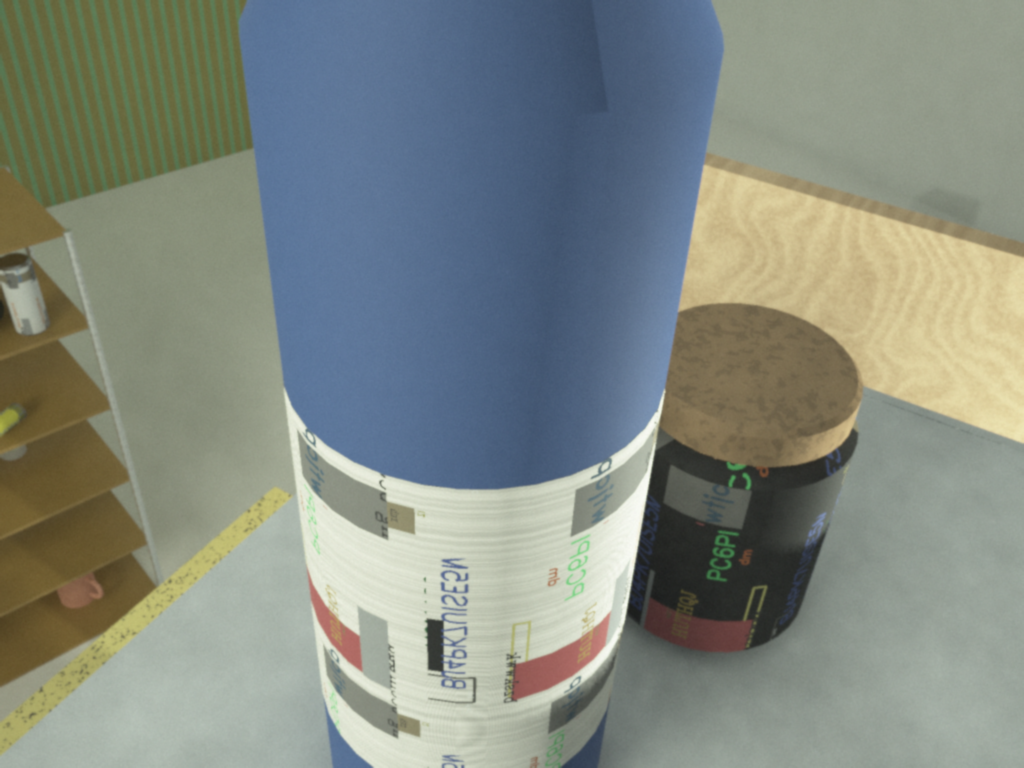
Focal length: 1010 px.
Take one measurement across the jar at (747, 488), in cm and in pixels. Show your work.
True span: about 12.0 cm
Edges: (719, 651), (779, 310)
Span in the image = sqrt((779 - 719)^2 + (651 - 310)^2) = 346 px
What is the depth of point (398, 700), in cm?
24.9
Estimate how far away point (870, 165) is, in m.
3.864
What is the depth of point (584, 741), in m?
0.283
